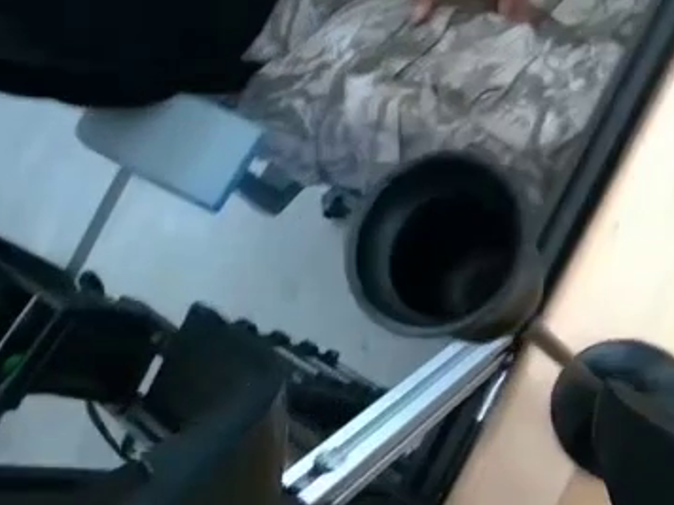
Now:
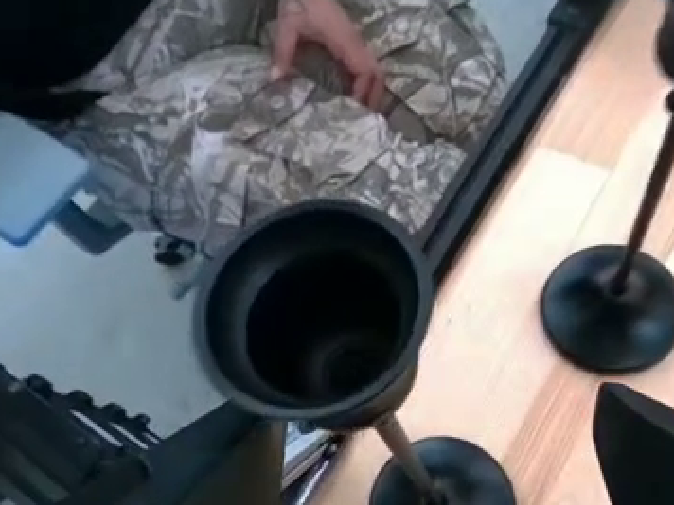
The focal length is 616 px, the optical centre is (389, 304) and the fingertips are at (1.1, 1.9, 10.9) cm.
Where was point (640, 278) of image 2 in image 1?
out of view
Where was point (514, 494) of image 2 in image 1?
out of view
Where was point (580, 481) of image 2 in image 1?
out of view
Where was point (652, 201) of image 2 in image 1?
out of view
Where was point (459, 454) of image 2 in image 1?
[632, 355]
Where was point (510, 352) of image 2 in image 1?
out of view
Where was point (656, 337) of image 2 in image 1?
out of view
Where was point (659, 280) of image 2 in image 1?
out of view
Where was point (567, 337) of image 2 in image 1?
out of view
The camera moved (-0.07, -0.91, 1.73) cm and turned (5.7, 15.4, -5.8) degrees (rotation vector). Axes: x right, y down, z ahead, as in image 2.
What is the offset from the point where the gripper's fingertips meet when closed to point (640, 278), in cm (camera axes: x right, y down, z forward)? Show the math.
In image 1: out of view, so can't triangulate
Depth ≈ 30.1 cm
Right of the camera = (x - centre x) · depth / focal length = (640 - 389) · 30.1 / 616 = 12.3 cm
Down from the camera = (y - centre y) · depth / focal length = (278 - 304) · 30.1 / 616 = -1.3 cm
From the fingertips = (right, down, depth) - fingertips = (12.3, -1.3, 30.1) - (1.1, 1.9, 10.9) = (11.2, -3.2, 19.2) cm
Between the fingers? no
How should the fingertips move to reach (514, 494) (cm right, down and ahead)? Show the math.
In image 1: out of view, so can't triangulate
Depth ≈ 28.5 cm
Right of the camera = (x - centre x) · depth / focal length = (514 - 389) · 28.5 / 616 = 5.8 cm
Down from the camera = (y - centre y) · depth / focal length = (494 - 304) · 28.5 / 616 = 8.8 cm
From the fingertips = (right, down, depth) - fingertips = (5.8, 8.8, 28.5) - (1.1, 1.9, 10.9) = (4.7, 6.9, 17.6) cm
Between the fingers? no
